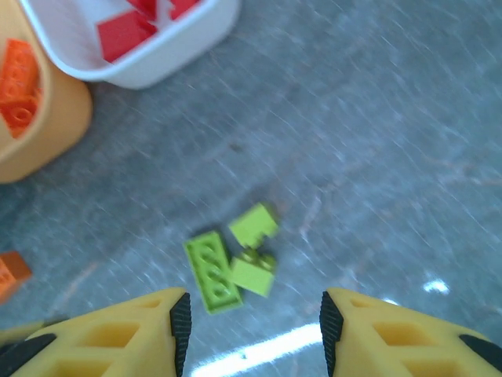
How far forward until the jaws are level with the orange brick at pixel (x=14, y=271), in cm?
16.1

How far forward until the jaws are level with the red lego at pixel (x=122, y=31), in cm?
21.4

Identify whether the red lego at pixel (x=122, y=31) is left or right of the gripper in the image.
left

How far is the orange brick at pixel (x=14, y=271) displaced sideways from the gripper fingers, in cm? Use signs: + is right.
-23.4

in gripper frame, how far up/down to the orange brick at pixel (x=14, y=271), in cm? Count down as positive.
13.1

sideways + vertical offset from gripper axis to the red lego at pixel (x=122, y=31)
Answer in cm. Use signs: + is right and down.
(-11.0, -7.7)

